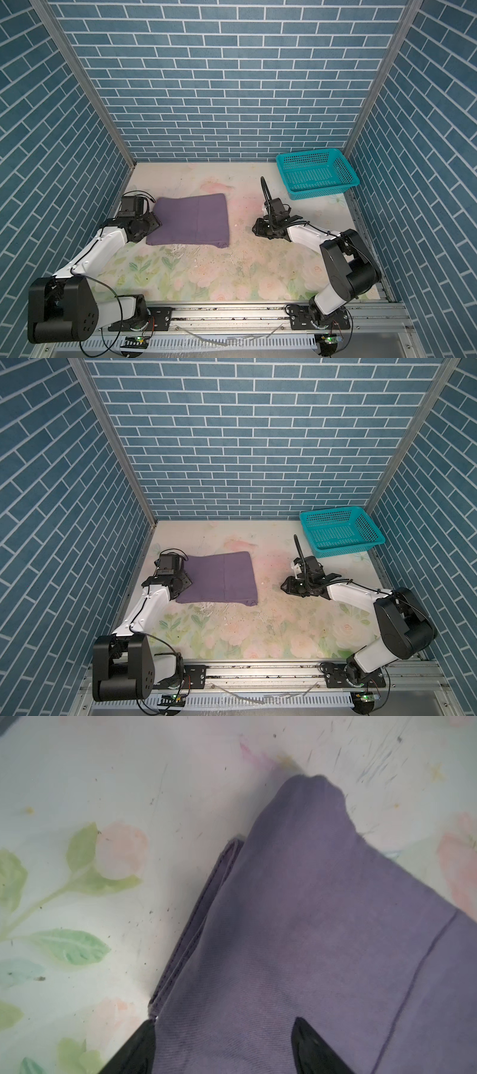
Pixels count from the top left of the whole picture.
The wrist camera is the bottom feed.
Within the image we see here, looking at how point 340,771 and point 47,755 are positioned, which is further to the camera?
point 340,771

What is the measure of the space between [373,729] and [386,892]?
0.171 metres

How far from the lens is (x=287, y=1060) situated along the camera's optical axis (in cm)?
15.6

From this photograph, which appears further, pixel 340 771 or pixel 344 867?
pixel 340 771

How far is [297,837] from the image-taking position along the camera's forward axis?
0.174m

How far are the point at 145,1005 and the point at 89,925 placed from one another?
74 millimetres

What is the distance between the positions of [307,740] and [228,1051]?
0.275 m

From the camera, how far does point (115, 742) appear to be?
0.164 metres

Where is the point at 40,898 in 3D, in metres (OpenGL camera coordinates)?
(-0.149, -0.002, -0.141)

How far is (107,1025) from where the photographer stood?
146 millimetres

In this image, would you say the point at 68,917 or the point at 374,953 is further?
the point at 374,953

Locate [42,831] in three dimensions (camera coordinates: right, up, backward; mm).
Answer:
(-150, 46, -145)

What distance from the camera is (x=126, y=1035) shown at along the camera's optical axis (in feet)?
0.488

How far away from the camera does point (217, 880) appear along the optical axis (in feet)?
0.582

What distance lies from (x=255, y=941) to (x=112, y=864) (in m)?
0.128

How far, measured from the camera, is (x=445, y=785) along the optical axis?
265 millimetres

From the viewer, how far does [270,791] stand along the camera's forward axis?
0.199m
